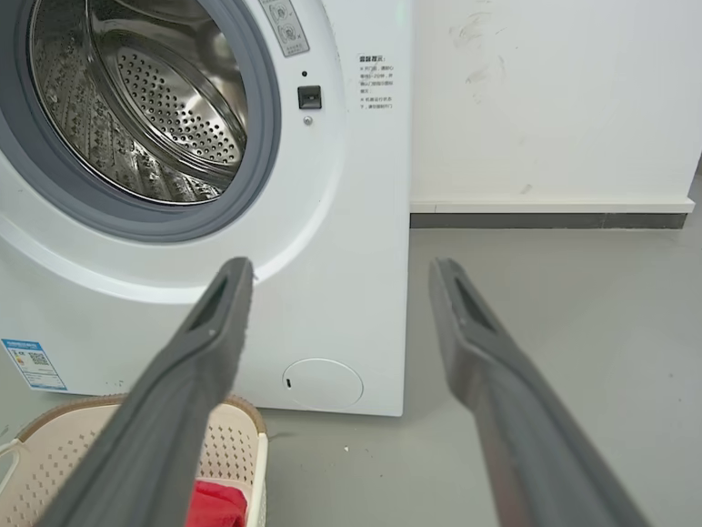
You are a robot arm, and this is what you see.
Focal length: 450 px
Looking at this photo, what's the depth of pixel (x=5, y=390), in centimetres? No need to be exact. 76 centimetres.
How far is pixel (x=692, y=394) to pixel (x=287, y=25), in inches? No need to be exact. 31 inches.
